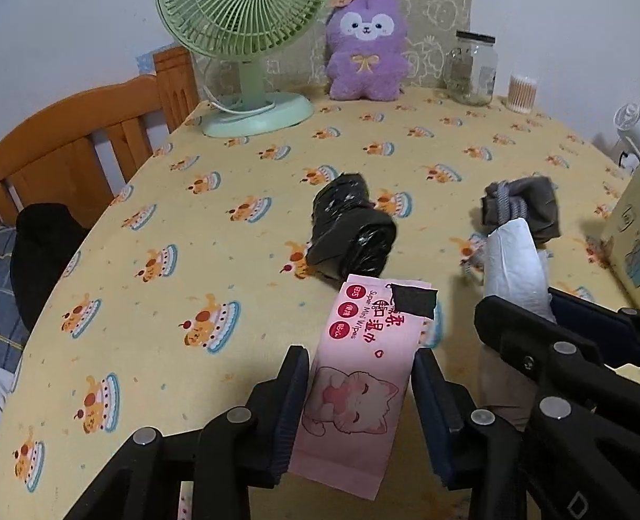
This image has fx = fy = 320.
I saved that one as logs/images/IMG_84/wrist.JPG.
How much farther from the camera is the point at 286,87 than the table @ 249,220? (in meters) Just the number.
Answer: 0.317
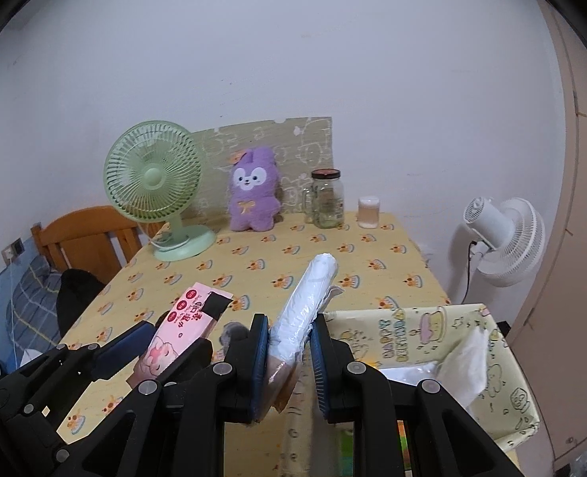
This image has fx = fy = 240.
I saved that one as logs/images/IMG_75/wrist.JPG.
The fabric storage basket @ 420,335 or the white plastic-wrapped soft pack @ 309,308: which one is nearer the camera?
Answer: white plastic-wrapped soft pack
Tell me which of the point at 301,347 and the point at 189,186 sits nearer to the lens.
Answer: point at 301,347
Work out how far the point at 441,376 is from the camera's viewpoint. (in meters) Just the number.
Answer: 0.182
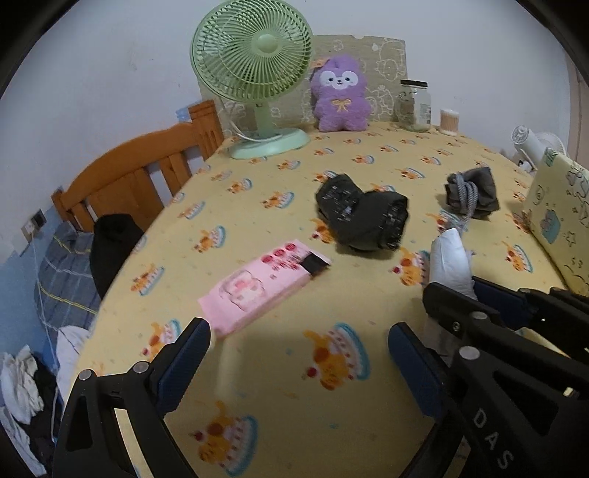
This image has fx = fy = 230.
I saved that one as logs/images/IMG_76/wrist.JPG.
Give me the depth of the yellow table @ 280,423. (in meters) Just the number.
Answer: 0.090
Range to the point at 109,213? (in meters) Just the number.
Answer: 0.682
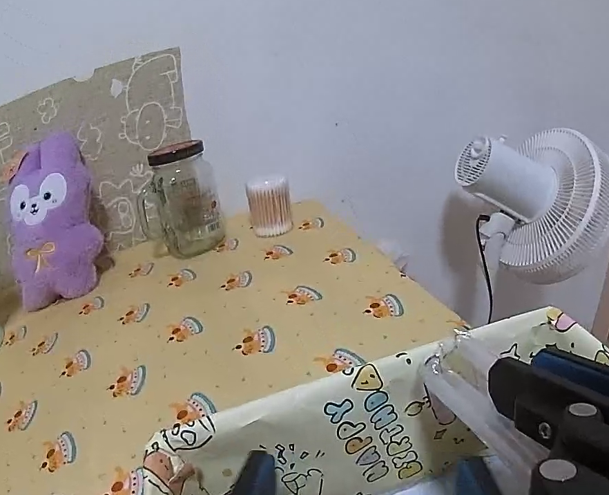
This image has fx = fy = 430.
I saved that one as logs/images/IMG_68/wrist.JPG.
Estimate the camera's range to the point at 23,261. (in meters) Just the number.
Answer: 0.470
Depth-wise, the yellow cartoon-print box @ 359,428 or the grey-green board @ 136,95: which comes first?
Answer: yellow cartoon-print box
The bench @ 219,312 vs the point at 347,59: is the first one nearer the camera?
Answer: yes
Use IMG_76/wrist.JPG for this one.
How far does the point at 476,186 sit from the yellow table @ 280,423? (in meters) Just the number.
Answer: 0.240
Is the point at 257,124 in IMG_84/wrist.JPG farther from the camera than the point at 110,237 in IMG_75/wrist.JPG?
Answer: no
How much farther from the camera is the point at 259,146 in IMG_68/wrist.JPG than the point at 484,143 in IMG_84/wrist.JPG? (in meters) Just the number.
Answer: 0.297
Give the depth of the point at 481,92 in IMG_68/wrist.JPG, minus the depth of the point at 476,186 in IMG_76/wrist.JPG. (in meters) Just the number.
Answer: 0.581
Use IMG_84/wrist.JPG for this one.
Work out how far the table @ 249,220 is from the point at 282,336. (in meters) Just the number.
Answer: 0.116
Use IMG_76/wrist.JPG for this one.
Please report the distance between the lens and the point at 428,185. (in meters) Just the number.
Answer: 0.238
